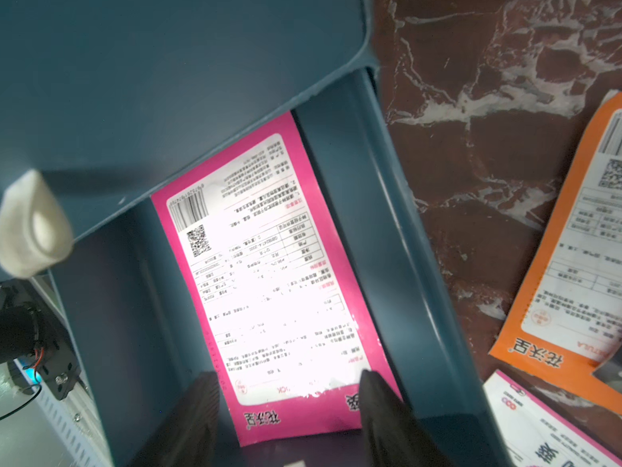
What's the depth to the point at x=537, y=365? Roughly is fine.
The range from the camera to the point at x=537, y=365 is 196 millimetres.
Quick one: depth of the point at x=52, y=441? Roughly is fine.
The depth of the point at x=52, y=441 is 338 millimetres.
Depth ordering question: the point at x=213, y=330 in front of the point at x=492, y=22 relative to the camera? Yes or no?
Yes.
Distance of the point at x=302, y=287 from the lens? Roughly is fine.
Measured from the camera, the point at x=302, y=287 is 154 millimetres away.
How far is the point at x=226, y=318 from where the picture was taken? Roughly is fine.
From the viewpoint of this photo, the point at x=226, y=318 is 168 millimetres away.
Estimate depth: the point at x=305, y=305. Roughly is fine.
Along the camera's viewing axis, the point at x=305, y=305 is 156 millimetres out.
